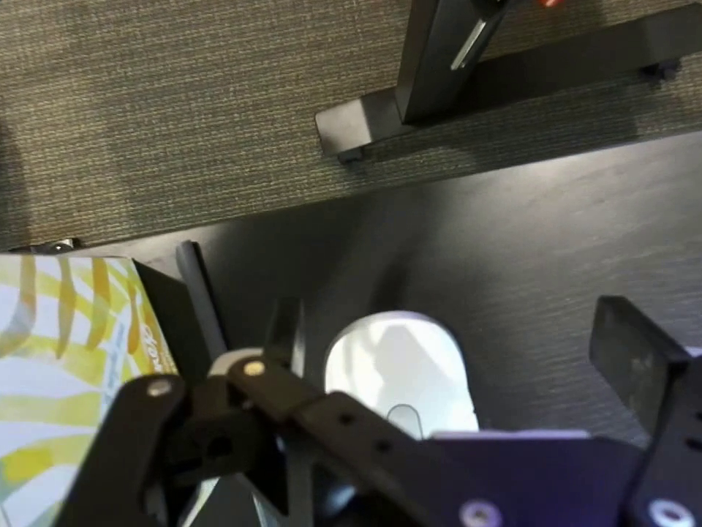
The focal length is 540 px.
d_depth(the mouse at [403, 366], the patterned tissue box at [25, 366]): 0.056 metres
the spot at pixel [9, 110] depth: 0.917 metres
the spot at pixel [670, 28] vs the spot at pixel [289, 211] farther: The spot at pixel [670, 28]
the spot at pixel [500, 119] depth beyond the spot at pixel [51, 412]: 0.736 metres
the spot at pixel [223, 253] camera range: 0.254 metres
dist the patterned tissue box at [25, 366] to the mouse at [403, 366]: 0.127 metres
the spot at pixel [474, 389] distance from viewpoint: 0.249 metres
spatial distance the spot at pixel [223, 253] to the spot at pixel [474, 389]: 0.134 metres
